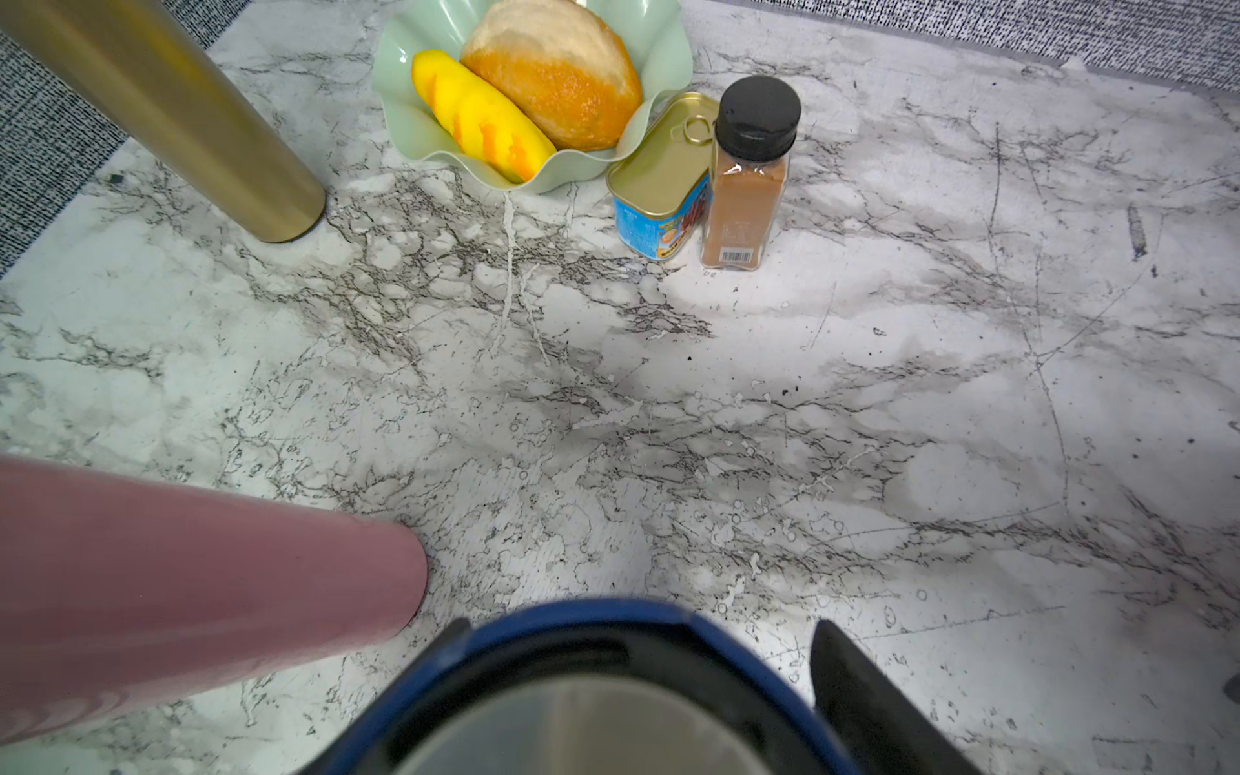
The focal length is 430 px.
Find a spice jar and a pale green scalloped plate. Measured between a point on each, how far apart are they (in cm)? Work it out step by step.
Spice jar: pixel (759, 106), depth ≈ 21.8 cm
Pale green scalloped plate: pixel (436, 30), depth ≈ 33.3 cm
Offset across the image ≈ 25.0 cm
Depth offset = 33.3 - 21.8 = 11.5 cm
Total distance = sqrt(offset across the image^2 + depth offset^2) = sqrt(25.0^2 + 11.5^2) = 27.5 cm
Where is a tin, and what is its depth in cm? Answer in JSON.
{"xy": [661, 181], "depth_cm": 27.5}
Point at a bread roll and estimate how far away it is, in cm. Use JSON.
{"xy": [544, 50], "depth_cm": 29.1}
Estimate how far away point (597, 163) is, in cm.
29.1
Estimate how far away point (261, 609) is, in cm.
14.7
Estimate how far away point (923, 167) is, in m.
0.31
